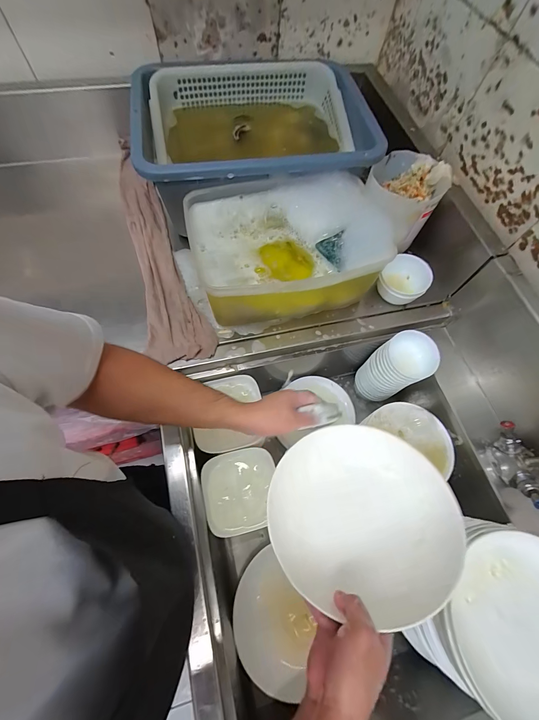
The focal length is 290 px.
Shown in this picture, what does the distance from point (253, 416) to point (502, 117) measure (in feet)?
2.34

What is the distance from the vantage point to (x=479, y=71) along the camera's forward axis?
1.867 ft

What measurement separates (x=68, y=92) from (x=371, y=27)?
77.7cm

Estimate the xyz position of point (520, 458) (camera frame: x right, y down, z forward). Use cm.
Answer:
(46.1, 18.2, 53.4)

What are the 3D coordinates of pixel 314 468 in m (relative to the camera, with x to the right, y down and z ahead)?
(0.075, 0.179, 0.479)

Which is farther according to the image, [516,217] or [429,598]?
[516,217]

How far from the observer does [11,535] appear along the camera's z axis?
158mm

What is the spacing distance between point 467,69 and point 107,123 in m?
0.84

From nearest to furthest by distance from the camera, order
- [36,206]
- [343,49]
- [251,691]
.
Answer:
[251,691]
[343,49]
[36,206]

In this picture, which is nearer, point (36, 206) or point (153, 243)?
point (153, 243)

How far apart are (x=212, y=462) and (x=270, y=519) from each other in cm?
20.7

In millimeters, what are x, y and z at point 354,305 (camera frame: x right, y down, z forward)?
(197, -125, 670)

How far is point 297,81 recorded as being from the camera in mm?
728

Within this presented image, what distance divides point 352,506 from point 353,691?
198mm

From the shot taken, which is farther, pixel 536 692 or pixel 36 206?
pixel 36 206

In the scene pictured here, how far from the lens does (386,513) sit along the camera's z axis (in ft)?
1.40

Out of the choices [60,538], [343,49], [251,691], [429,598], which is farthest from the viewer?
[343,49]

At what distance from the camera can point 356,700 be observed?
10.49 inches

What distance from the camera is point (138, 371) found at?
1.245 ft

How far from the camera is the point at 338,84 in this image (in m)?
0.71

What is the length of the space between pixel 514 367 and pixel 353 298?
2.324 feet

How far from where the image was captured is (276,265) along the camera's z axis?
1.822 ft

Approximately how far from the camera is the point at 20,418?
0.646 ft
